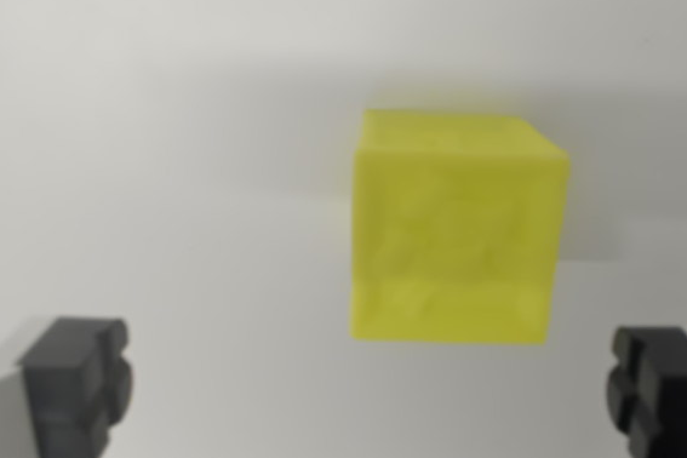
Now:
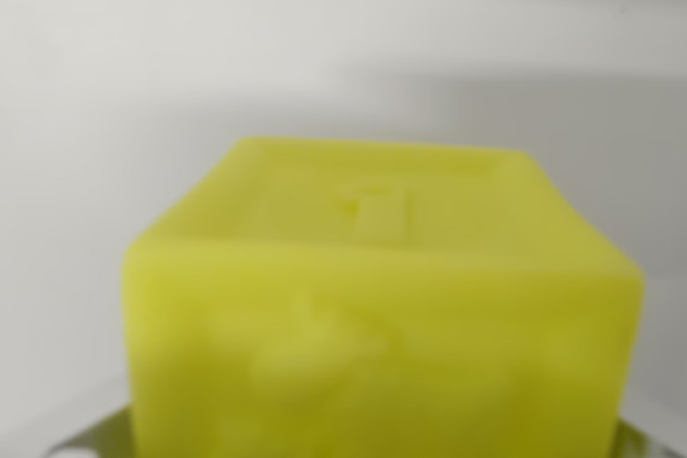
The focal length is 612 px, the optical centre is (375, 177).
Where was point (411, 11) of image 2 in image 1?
[468, 43]
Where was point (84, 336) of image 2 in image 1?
[181, 322]
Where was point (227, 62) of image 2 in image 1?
[311, 87]
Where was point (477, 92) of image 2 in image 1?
[524, 110]
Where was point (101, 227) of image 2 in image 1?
[199, 228]
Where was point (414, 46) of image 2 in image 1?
[471, 72]
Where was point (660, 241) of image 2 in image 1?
[679, 235]
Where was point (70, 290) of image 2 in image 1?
[171, 282]
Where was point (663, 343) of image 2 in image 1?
[681, 322]
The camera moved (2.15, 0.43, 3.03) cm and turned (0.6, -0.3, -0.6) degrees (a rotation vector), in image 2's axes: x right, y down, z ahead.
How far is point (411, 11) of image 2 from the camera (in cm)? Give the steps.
Same point in image 1: (468, 43)
Lens distortion: small
Corrected for the turn = (468, 43) rotated by (-0.6, 0.3, 0.6) degrees = (472, 51)
Parallax in x = 472 - 411 = 61 px
Pixels from centre = 472 - 375 = 97 px
Depth = (focal length * move right - pixels from centre * move ahead) / parallax = (612 * 2.15 - 97 * 3.03) / 61 = (1315.8 - 293.91) / 61 = 1021.89 / 61 = 16.8 cm
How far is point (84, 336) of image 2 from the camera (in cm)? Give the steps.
Same point in image 1: (181, 322)
Lens distortion: small
Corrected for the turn = (181, 322) rotated by (-0.6, 0.3, 0.6) degrees = (182, 327)
Parallax in x = 182 - 84 = 98 px
Pixels from centre = 182 - 375 = -193 px
Depth = (focal length * move right - pixels from centre * move ahead) / parallax = (612 * 2.15 - (-193) * 3.03) / 98 = (1315.8 - (-584.79)) / 98 = 1900.59 / 98 = 19.4 cm
